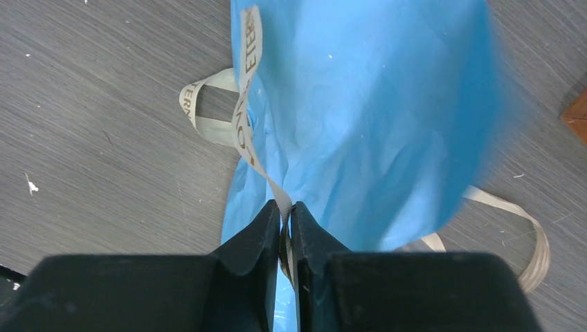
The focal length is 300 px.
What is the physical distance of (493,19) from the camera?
30.1 cm

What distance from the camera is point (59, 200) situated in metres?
0.304

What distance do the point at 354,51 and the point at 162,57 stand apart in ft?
0.584

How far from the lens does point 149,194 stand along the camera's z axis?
0.312 m

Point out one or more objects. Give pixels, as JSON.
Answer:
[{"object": "bouquet", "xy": [374, 124]}]

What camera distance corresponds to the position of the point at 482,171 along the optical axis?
345mm

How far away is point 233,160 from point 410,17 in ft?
0.709

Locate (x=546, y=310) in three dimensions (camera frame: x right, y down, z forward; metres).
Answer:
(0.356, 0.195, 0.412)

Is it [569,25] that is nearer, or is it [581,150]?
[569,25]

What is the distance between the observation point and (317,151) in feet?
0.913

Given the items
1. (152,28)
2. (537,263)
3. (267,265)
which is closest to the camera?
(267,265)

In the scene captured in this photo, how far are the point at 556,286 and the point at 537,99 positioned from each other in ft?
0.857

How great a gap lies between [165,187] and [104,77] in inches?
4.66

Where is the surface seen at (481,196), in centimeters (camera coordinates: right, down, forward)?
(22.6, 3.1, 35.1)

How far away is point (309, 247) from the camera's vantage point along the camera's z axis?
84 mm

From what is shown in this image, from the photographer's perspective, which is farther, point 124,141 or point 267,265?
point 124,141

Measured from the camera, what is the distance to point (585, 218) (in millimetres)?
378

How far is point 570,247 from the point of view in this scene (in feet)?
1.270
